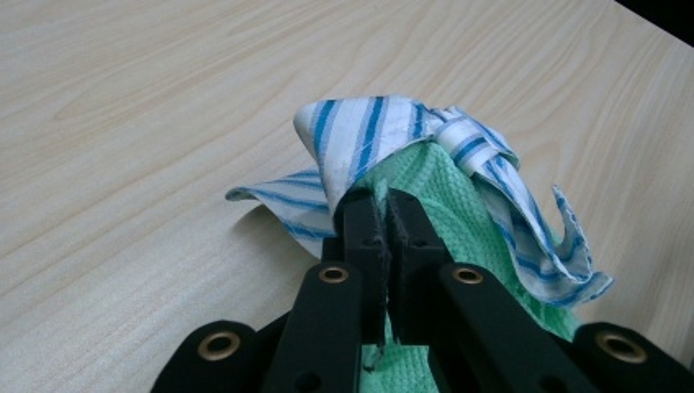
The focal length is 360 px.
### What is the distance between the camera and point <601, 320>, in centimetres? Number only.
16.6

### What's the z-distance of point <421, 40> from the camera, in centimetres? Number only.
24.3

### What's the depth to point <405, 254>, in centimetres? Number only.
7.7

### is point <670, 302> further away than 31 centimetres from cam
no

